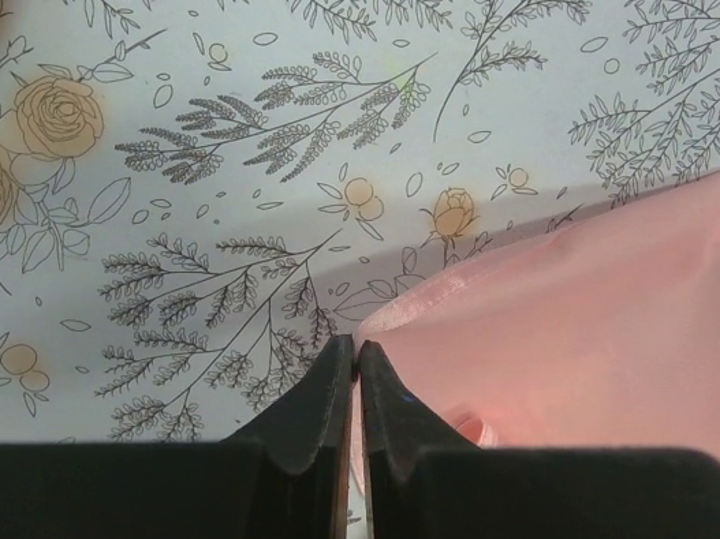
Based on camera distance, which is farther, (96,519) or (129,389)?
(129,389)

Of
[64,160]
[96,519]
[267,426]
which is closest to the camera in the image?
[96,519]

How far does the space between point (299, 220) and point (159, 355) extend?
0.074 meters

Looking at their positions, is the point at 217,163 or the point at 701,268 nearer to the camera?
the point at 217,163

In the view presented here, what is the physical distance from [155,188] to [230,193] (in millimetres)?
26

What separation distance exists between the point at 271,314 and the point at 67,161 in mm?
88

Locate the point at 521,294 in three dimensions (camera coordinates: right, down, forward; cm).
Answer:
(6.5, 1.0, 21.5)

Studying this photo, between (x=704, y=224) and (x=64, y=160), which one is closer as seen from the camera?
(x=64, y=160)

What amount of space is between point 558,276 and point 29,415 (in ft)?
0.698

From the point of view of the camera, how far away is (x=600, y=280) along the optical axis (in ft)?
0.730

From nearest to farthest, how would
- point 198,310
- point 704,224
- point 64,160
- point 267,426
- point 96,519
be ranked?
point 96,519 → point 267,426 → point 64,160 → point 198,310 → point 704,224

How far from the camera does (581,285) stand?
22.1 centimetres

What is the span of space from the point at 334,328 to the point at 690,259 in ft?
0.525

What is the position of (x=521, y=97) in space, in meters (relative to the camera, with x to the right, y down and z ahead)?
(0.061, -0.065, 0.204)

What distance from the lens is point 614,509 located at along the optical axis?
3.1 cm

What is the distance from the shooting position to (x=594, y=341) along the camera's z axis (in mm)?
231

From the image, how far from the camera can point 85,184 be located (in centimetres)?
18.4

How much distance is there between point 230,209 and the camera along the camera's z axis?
194 millimetres

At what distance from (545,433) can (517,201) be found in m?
0.107

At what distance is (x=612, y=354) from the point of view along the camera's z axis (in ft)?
0.773

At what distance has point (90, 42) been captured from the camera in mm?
174

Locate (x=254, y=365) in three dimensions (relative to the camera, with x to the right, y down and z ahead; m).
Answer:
(-0.041, 0.038, 0.211)

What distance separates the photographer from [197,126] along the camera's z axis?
0.610ft
